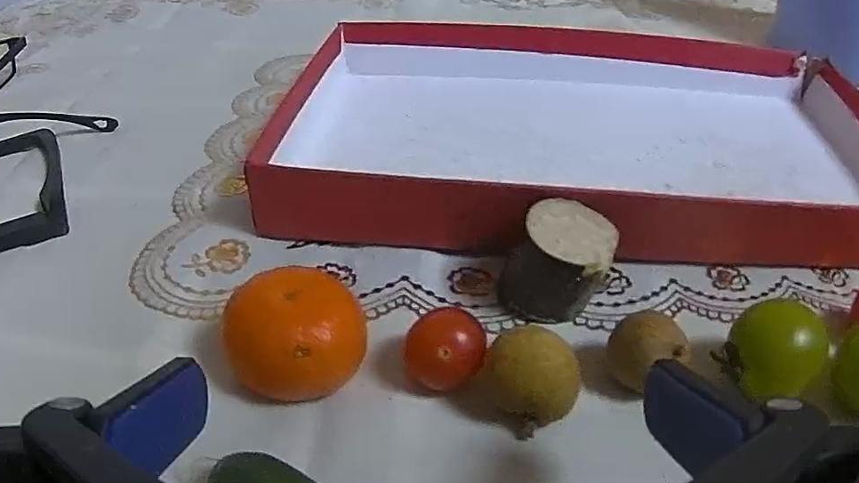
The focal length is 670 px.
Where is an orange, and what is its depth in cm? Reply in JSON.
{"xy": [293, 325], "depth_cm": 18.2}
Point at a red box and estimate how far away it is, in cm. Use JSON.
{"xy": [412, 132], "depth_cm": 34.1}
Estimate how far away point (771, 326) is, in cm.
18.1
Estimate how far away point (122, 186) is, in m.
0.301
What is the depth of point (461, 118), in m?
0.355
